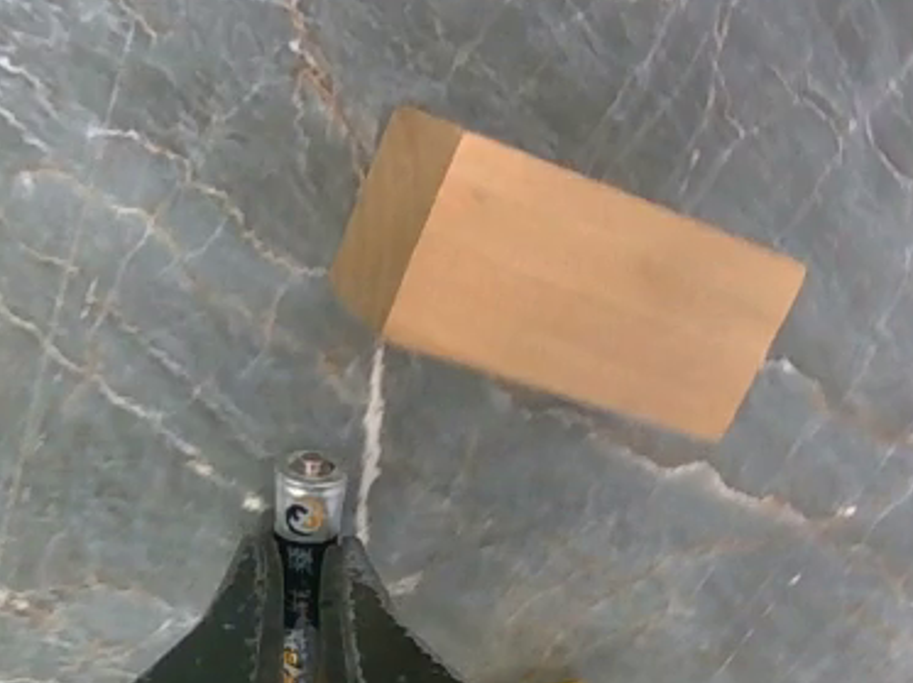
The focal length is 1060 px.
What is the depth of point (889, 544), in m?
0.186
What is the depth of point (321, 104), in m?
0.130
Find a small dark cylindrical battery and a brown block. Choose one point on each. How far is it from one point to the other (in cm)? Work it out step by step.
Small dark cylindrical battery: pixel (304, 481), depth: about 14.2 cm
Brown block: pixel (515, 268), depth: about 11.8 cm
Gap across the image: about 3.4 cm
Depth gap = 14.2 - 11.8 = 2.4 cm
Total distance = sqrt(gap across the image^2 + depth gap^2) = sqrt(3.4^2 + 2.4^2) = 4.2 cm
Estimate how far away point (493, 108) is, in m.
0.136
